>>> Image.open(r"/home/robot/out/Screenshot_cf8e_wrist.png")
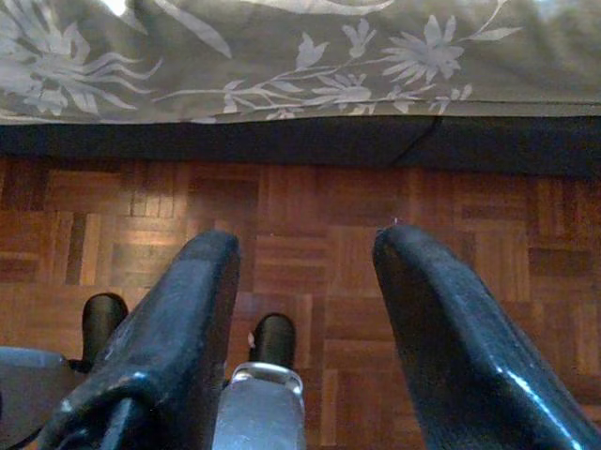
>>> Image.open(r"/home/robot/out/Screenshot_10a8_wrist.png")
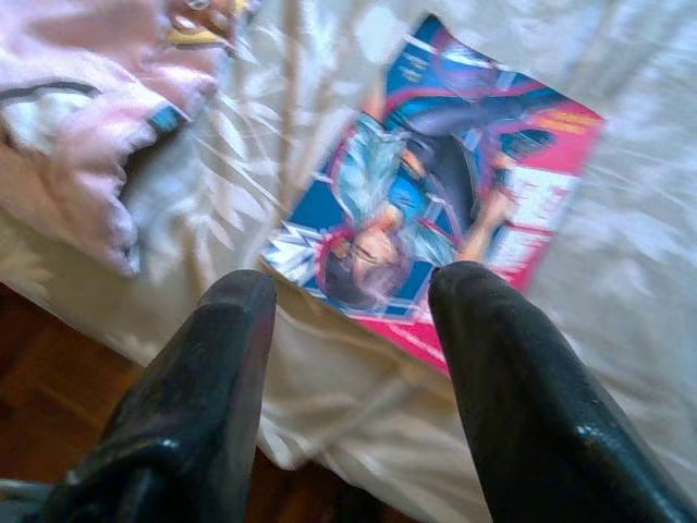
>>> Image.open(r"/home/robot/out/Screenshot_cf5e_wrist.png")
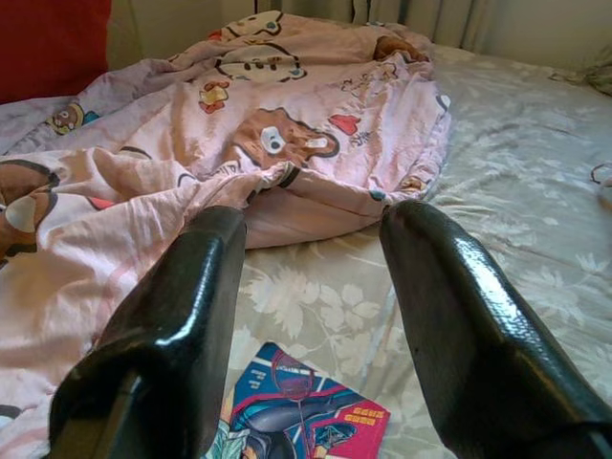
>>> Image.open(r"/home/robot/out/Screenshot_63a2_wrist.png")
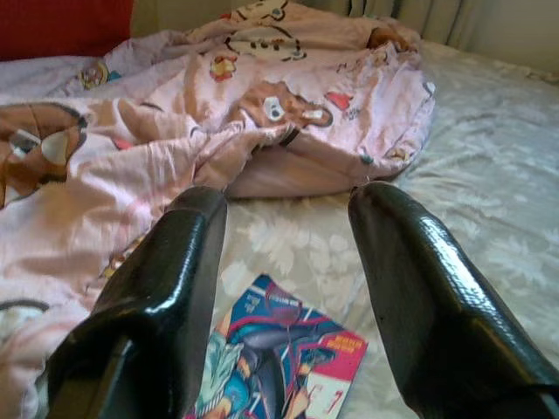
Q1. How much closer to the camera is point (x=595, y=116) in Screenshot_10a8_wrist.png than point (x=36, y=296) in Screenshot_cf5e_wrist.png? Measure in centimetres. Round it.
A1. 12 centimetres

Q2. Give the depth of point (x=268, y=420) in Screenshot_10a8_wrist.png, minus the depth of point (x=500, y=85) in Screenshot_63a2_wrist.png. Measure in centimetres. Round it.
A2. -73 centimetres

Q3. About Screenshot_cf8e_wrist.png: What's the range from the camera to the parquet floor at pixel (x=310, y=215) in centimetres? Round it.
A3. roughly 70 centimetres

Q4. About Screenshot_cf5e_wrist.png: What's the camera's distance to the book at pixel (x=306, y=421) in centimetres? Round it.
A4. roughly 36 centimetres

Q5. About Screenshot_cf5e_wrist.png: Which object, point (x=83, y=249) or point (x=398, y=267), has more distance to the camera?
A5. point (x=83, y=249)

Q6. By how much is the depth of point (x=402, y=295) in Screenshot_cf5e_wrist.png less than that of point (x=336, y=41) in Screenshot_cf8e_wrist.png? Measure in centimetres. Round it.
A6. 28 centimetres

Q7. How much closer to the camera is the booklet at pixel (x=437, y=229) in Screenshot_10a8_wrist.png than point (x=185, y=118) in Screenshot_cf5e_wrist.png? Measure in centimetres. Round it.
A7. 44 centimetres

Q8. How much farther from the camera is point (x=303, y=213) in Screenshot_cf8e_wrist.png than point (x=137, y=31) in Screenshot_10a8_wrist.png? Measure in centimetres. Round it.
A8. 42 centimetres

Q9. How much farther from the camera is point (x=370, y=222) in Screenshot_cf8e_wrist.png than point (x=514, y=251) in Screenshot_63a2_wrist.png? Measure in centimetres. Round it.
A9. 17 centimetres

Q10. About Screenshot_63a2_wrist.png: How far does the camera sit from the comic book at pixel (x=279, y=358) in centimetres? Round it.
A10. roughly 36 centimetres

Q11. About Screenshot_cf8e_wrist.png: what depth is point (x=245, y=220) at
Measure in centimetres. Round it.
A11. roughly 70 centimetres

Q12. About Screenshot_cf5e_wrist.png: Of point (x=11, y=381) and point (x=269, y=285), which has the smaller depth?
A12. point (x=11, y=381)

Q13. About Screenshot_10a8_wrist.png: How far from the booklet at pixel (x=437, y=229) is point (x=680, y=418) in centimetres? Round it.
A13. roughly 18 centimetres

